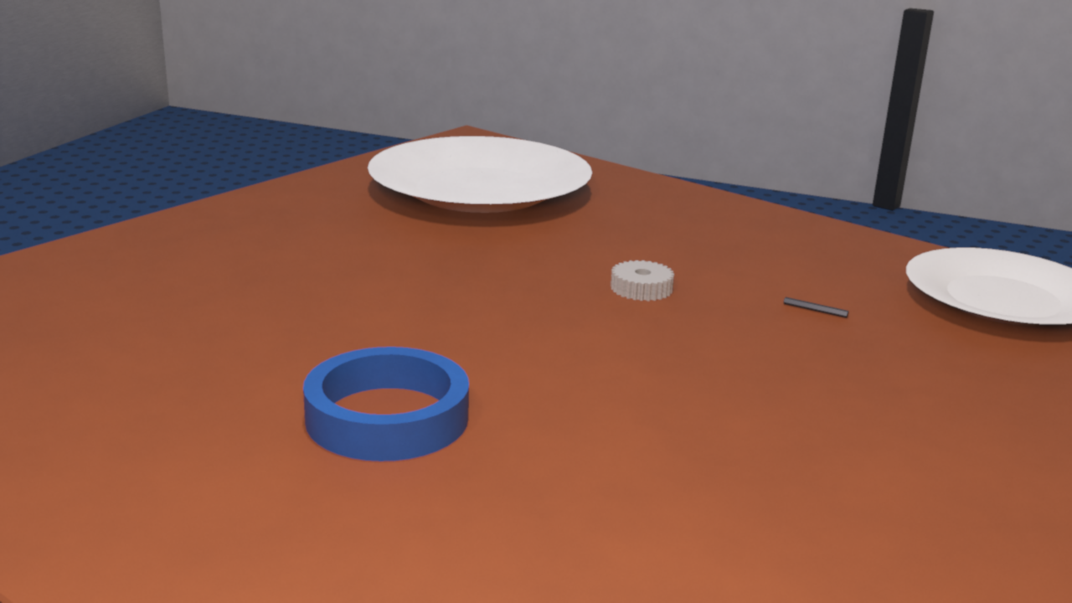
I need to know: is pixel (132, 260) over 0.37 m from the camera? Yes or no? yes
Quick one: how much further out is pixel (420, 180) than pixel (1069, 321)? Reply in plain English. Subtracting the depth of pixel (1069, 321) from that of pixel (420, 180) gives 0.277 m.
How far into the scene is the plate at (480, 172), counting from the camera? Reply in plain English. The depth at the plate at (480, 172) is 1.135 m.
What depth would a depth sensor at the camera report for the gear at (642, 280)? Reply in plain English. Relative to the camera, the gear at (642, 280) sits at a depth of 0.873 m.
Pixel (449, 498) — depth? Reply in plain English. From the look of it, pixel (449, 498) is 0.620 m from the camera.
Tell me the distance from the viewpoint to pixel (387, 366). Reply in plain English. In camera coordinates, pixel (387, 366) has a depth of 0.724 m.
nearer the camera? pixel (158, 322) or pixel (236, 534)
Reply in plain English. Looking at pixel (158, 322) and pixel (236, 534), what sits nearer the lens is pixel (236, 534).
